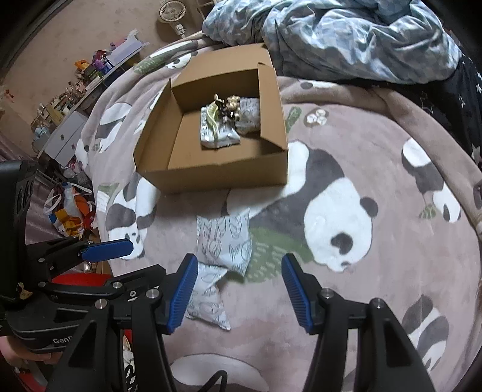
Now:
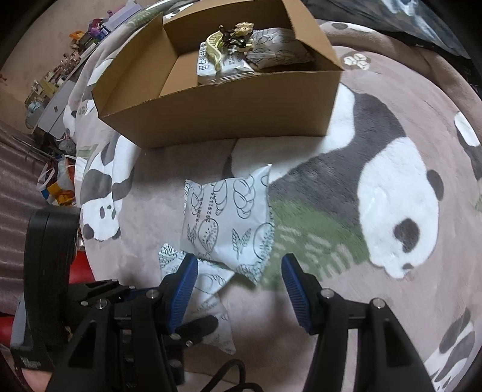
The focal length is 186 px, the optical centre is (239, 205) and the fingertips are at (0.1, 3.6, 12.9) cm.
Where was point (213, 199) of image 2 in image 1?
[218, 228]
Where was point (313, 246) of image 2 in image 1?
[277, 253]
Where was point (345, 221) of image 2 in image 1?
[295, 237]
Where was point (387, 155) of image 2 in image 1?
[328, 193]
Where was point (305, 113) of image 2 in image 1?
[269, 174]
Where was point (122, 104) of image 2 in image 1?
[150, 161]
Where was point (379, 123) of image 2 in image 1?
[324, 171]
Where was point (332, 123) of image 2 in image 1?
[291, 175]
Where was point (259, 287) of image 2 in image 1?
[245, 279]
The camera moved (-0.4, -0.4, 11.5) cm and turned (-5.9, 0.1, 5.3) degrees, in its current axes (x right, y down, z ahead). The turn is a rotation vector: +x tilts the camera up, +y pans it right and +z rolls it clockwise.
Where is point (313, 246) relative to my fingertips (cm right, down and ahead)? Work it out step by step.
Match in image 1: (277, 253)
Lens distortion: too large to triangulate
Depth: about 15.0 cm
Right of the camera: about 6.4 cm
Down from the camera: about 3.6 cm
From the fingertips = (right, down, depth) - fingertips = (6.4, 3.6, 15.0) - (0.1, 3.6, 12.9) = (6.3, 0.0, 2.1) cm
Between the fingers? no
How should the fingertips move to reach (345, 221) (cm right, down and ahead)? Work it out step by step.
Match in image 1: (295, 237)
Lens distortion: too large to triangulate
Depth: about 14.3 cm
Right of the camera: about 9.2 cm
Down from the camera: about 1.4 cm
From the fingertips = (right, down, depth) - fingertips = (9.2, 1.4, 14.3) - (0.1, 3.6, 12.9) = (9.1, -2.2, 1.4) cm
Between the fingers? no
